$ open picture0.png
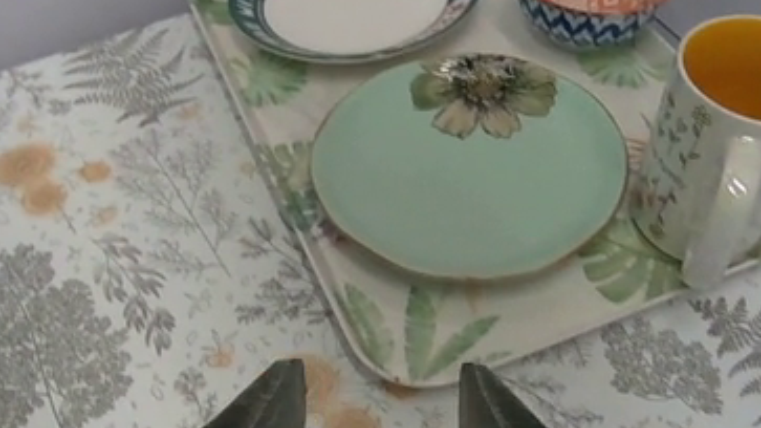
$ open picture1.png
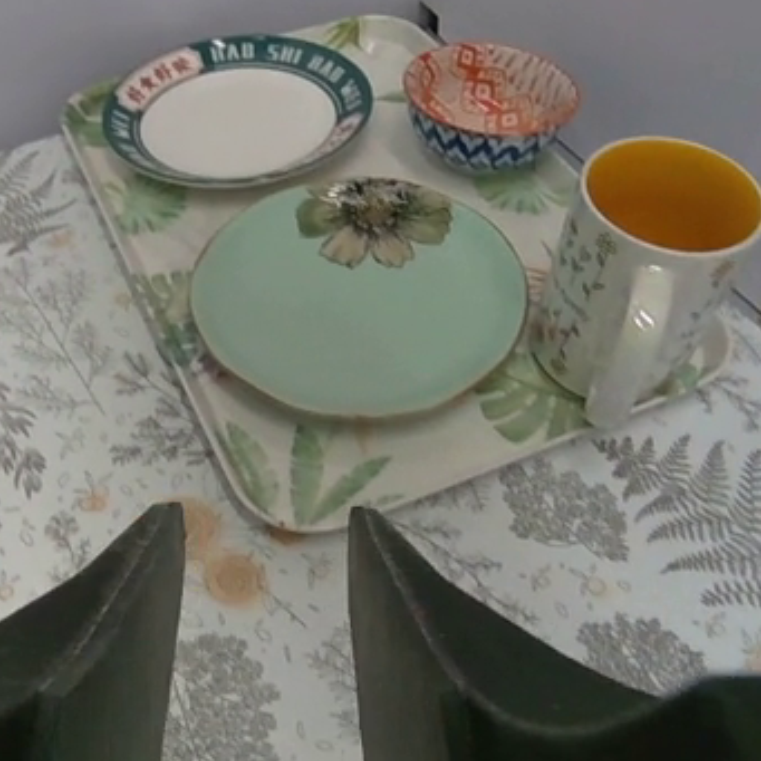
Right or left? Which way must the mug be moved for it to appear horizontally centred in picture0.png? left
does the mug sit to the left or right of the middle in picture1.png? right
